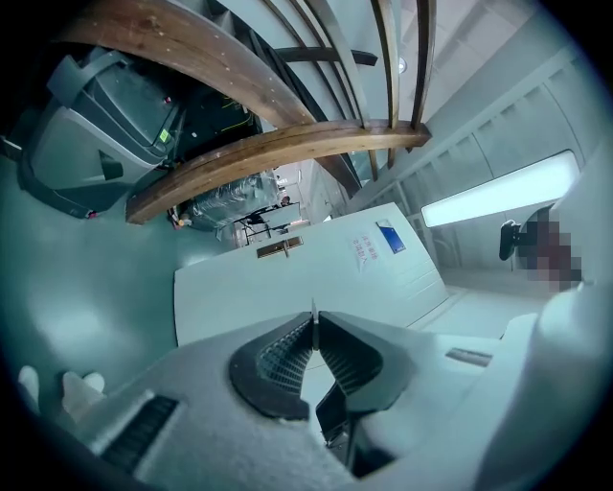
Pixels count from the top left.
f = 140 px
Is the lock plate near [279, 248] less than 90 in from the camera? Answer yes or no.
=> yes
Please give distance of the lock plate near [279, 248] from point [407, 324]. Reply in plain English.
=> The lock plate near [279, 248] and point [407, 324] are 38.6 in apart.
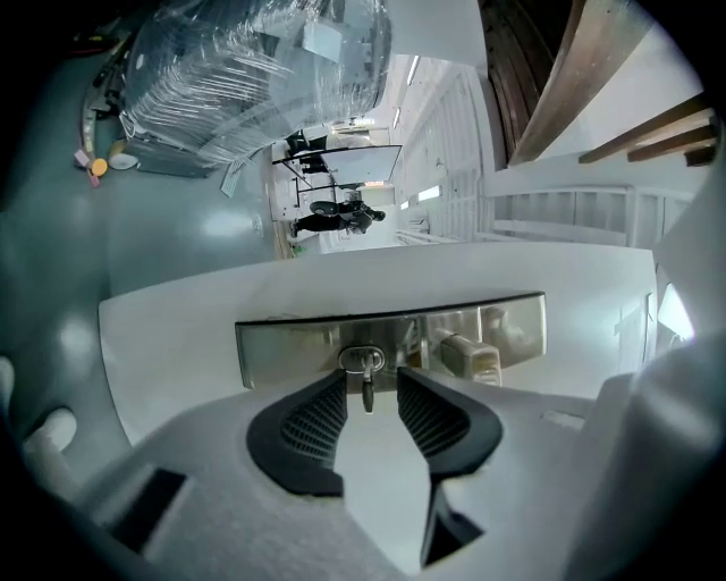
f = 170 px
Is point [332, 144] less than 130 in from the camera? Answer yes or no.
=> yes
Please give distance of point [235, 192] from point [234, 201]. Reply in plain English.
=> Point [235, 192] and point [234, 201] are 3.5 in apart.
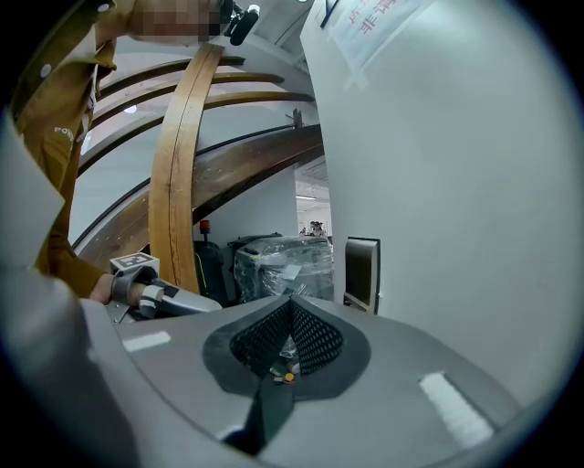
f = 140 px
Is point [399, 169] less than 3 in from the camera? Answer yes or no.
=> no
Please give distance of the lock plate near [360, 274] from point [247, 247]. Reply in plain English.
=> The lock plate near [360, 274] and point [247, 247] are 34.0 in apart.
